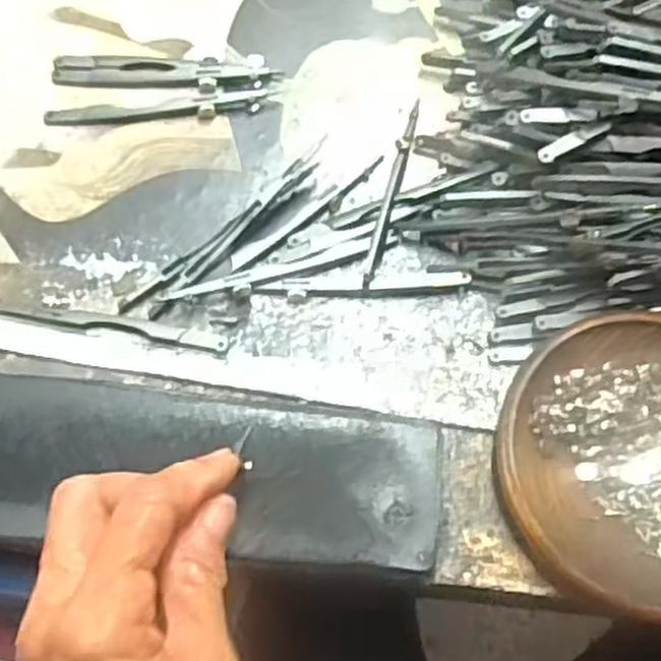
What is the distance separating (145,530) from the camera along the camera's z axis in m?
0.229

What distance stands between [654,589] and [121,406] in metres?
0.207

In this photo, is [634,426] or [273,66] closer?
[634,426]

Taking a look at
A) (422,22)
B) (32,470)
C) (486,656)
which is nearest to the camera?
(32,470)

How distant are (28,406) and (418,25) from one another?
0.864ft

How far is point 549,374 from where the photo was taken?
0.312m

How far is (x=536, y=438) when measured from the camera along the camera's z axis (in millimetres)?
307

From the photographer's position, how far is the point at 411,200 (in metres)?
0.353

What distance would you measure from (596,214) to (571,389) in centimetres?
7.5

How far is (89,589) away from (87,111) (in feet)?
0.763

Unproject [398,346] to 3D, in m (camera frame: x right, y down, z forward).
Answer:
(0.028, 0.007, 0.332)

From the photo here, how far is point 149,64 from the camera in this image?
381 mm

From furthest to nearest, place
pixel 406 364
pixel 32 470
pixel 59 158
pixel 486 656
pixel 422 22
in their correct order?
1. pixel 486 656
2. pixel 422 22
3. pixel 59 158
4. pixel 406 364
5. pixel 32 470

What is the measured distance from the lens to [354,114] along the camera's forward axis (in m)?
0.380

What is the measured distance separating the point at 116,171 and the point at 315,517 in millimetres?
180

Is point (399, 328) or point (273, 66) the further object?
point (273, 66)

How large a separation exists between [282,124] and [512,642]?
69.6 cm

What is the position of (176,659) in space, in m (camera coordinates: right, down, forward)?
(-0.043, 0.092, 0.224)

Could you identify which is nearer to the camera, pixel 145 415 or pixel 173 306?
pixel 145 415

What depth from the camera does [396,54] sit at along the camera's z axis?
394mm

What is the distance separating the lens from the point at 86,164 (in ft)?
1.177

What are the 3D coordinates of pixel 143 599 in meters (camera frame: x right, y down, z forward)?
(-0.052, 0.075, 0.224)

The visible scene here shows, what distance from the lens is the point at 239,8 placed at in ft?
1.322
